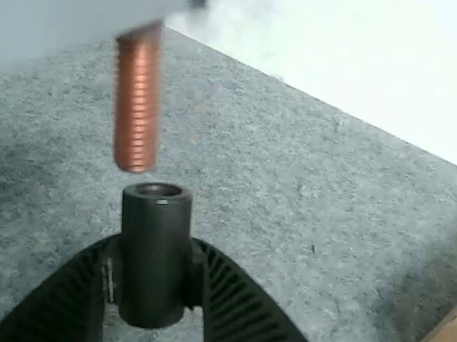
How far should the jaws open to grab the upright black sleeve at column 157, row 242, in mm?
20mm.
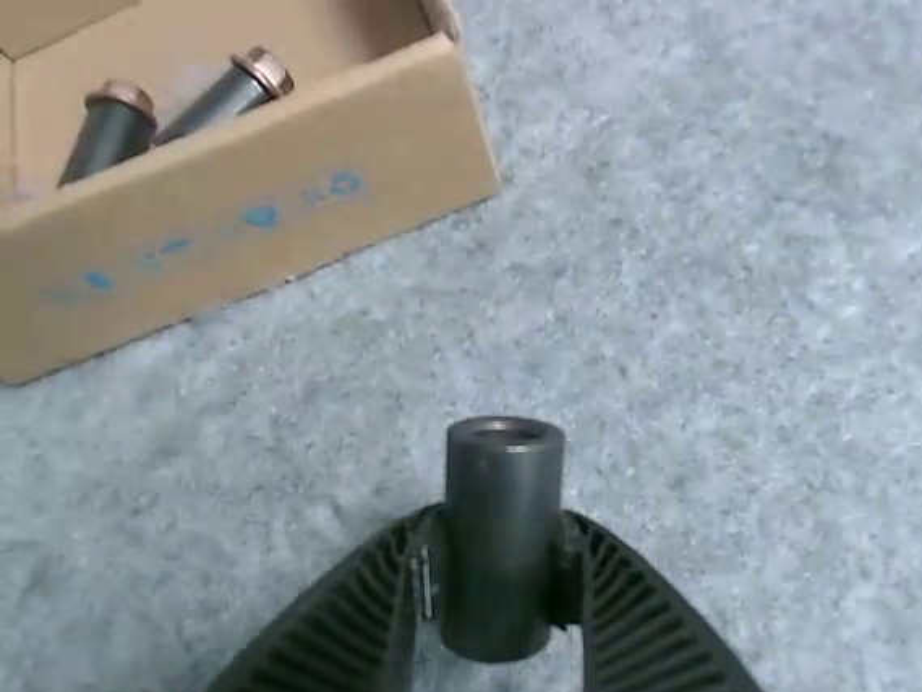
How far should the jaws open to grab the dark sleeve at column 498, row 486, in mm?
17mm.
